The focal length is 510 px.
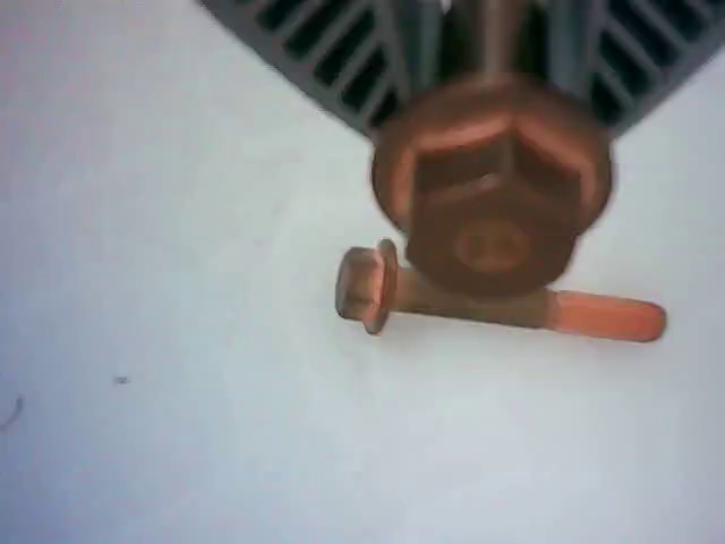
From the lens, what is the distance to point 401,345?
9.62 inches

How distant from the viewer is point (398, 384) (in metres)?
0.245

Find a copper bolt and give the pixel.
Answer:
(493, 193)

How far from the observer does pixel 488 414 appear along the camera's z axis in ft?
0.784

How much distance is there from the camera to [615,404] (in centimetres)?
22.8

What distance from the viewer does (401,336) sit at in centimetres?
24.4
